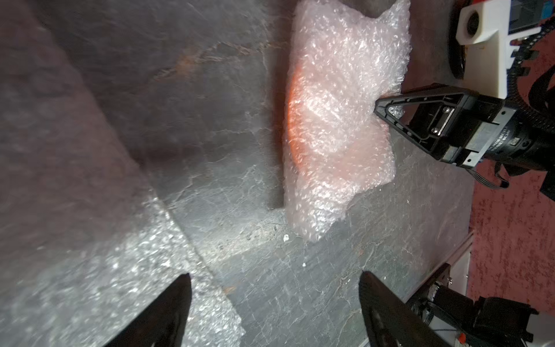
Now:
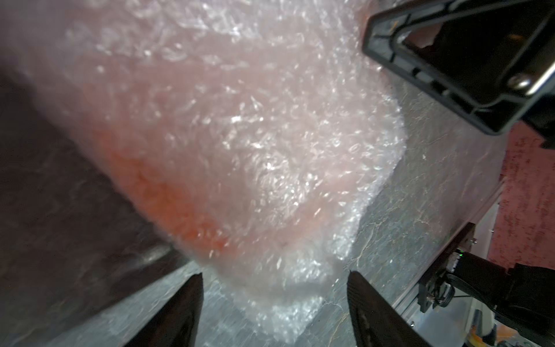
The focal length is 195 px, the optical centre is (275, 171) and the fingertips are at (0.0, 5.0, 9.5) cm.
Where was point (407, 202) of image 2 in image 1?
[397, 233]
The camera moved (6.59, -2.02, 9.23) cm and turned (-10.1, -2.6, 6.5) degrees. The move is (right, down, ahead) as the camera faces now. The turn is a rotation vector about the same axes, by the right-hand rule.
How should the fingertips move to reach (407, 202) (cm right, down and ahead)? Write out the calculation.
Same point in image 1: (397, 233)
Lens distortion: small, but non-square pixels can throw off triangulation
Depth by eye ~ 23.4 cm
Right of the camera ~ 15.9 cm
Down from the camera ~ 3.5 cm
Offset = (right, down, depth) - fingertips = (15.9, 3.5, 23.4) - (0.0, 5.0, 9.5) = (15.9, -1.5, 13.9) cm
Is that point where the fingertips would close? no
